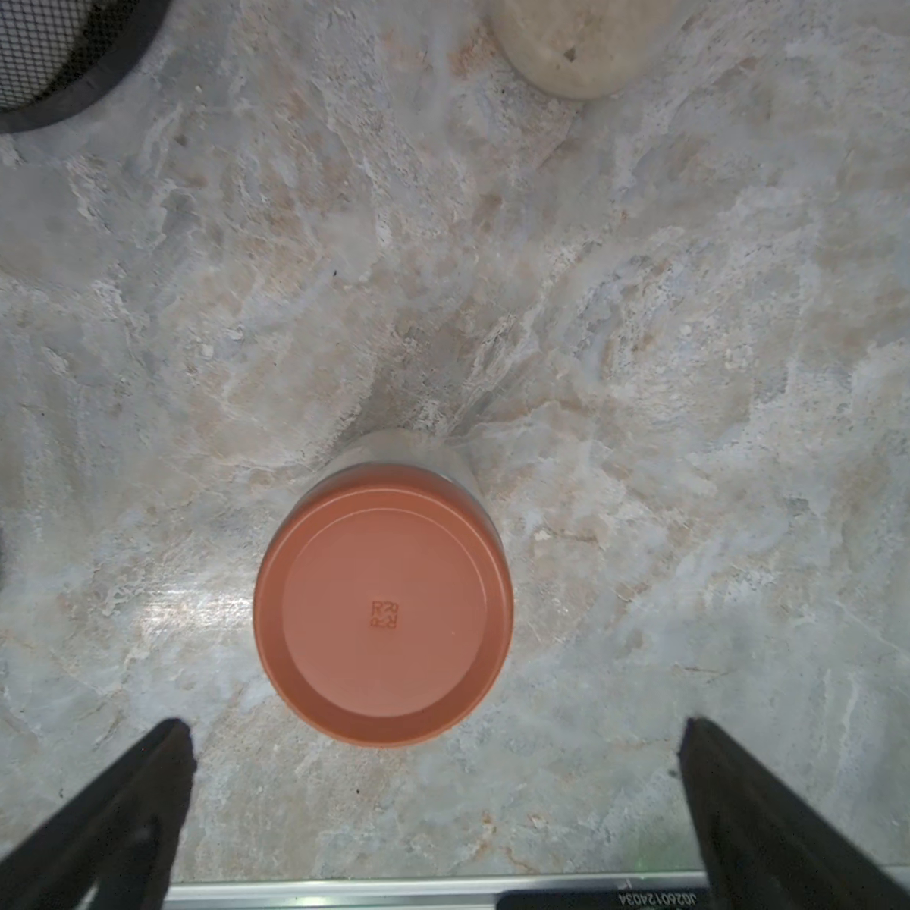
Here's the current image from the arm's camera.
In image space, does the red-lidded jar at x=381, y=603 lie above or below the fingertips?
Above.
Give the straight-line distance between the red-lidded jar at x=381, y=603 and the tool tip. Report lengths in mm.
58 millimeters.
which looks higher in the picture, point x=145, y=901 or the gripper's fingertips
The gripper's fingertips.
